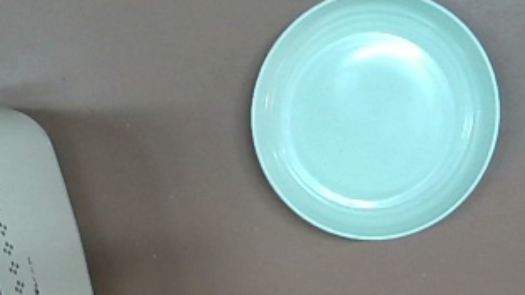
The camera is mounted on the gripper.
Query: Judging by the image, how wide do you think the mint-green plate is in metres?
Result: approx. 0.199 m
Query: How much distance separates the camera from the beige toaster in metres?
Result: approx. 0.431 m
